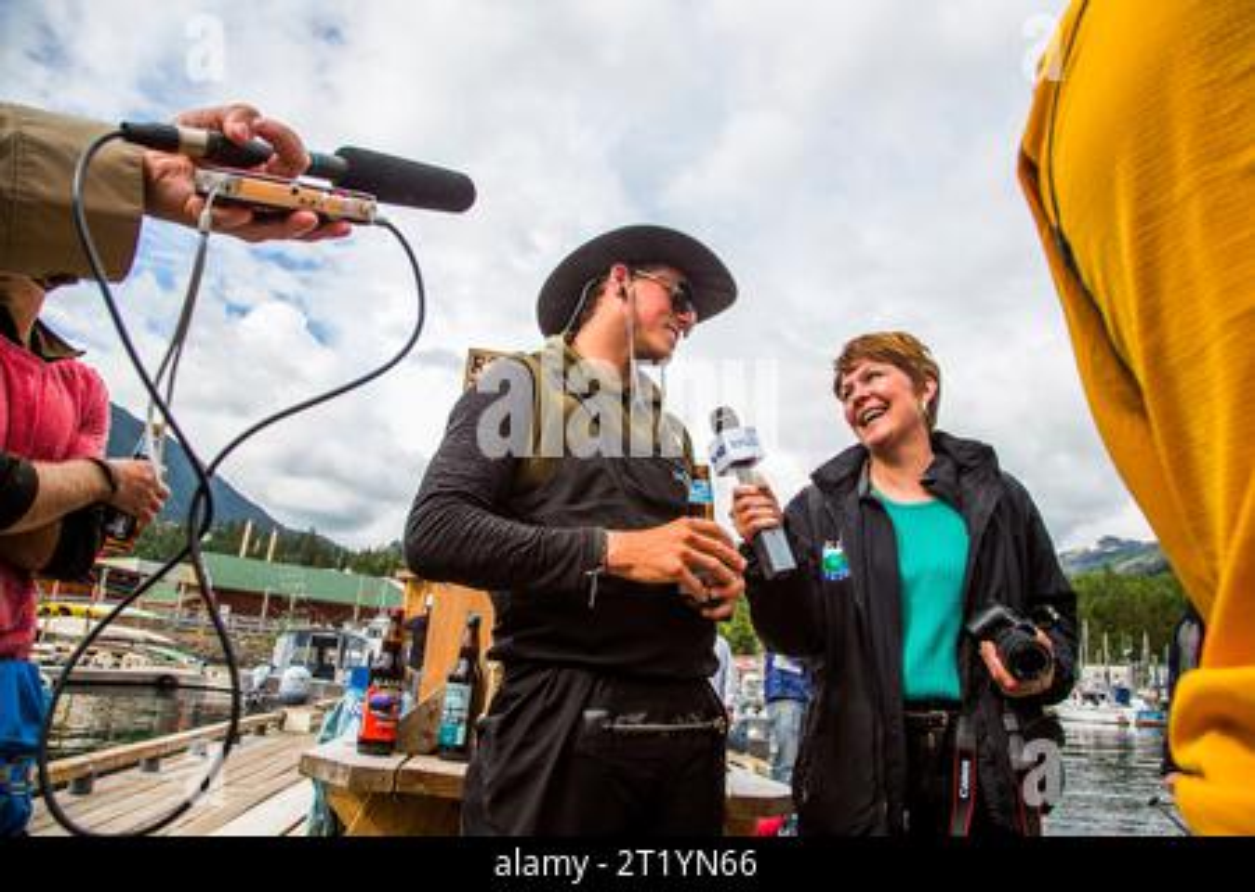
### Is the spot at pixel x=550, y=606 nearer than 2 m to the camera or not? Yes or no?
Yes.

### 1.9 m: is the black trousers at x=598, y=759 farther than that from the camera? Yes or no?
No.

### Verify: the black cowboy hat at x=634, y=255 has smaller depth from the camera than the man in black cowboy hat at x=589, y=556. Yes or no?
No.

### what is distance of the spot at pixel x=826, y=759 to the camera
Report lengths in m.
1.58 m.

